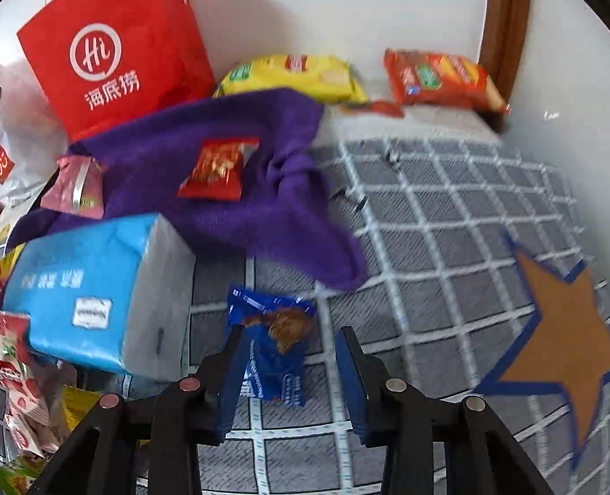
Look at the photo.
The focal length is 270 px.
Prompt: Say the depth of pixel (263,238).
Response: Roughly 6.3 in.

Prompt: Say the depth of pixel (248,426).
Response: Roughly 4.6 in.

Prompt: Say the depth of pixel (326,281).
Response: Roughly 6.3 in.

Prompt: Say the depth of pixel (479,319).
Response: Roughly 5.5 in.

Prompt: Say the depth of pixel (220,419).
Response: Roughly 2.5 in.

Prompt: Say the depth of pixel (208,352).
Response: Roughly 5.6 in.

